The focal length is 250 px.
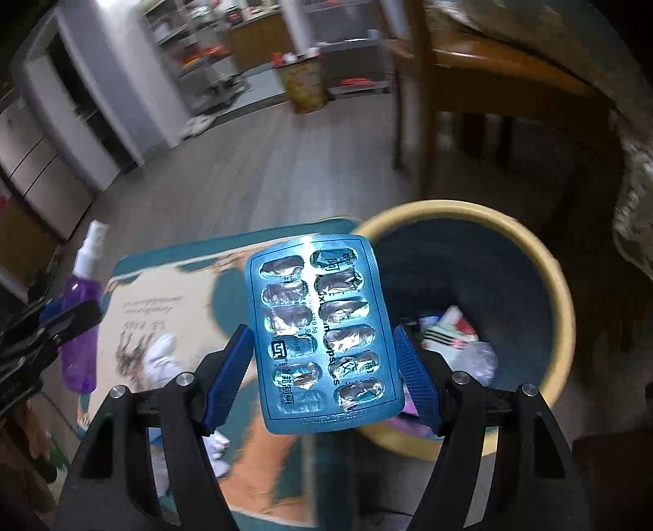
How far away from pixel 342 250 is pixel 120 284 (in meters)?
0.489

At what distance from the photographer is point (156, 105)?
121.6 centimetres

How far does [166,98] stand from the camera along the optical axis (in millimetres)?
1301

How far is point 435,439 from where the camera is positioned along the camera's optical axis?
143mm

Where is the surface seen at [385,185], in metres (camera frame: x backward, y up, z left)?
(-0.670, 0.231, -0.173)

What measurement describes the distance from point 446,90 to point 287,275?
304 millimetres

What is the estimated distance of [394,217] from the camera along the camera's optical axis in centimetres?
25.9

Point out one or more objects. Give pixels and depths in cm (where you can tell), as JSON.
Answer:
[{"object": "pack", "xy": [323, 327], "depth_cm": 11.2}, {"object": "bin", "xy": [565, 302]}]

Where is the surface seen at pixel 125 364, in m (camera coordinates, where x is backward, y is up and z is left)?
(-0.281, -0.153, 0.311)

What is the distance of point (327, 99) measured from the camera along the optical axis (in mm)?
1095

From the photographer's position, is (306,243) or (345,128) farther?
(345,128)

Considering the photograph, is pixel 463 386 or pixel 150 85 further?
pixel 150 85

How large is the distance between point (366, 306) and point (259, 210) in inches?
27.22

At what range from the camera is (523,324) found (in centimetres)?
23.1

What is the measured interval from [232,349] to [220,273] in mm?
254

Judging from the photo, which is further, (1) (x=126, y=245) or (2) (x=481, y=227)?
(1) (x=126, y=245)

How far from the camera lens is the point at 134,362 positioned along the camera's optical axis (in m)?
0.280

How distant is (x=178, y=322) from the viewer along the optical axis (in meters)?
0.299
